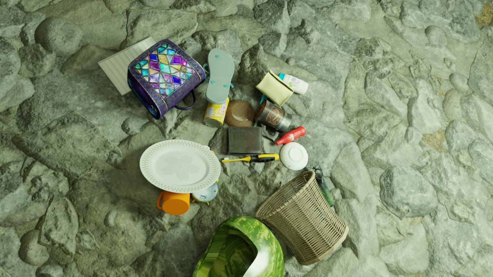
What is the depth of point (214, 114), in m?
1.165
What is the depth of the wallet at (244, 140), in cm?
119.5
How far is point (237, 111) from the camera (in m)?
1.221
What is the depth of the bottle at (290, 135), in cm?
124.9
